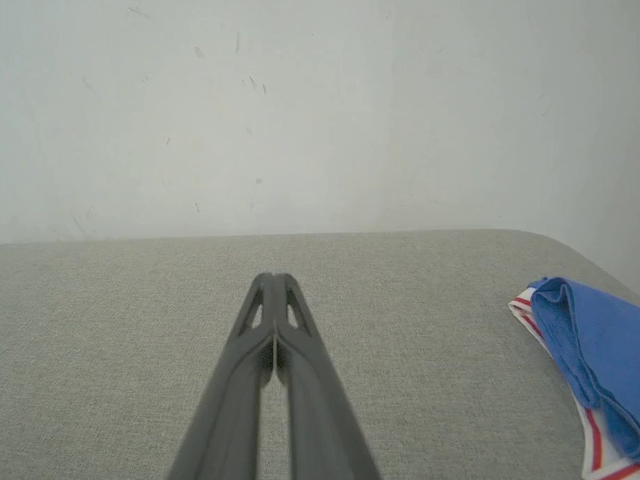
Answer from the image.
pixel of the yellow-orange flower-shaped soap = Not visible.
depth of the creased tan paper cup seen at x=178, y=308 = Not visible.
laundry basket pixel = No laundry basket in view.
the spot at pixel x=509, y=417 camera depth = 9 in.
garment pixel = x=630, y=369
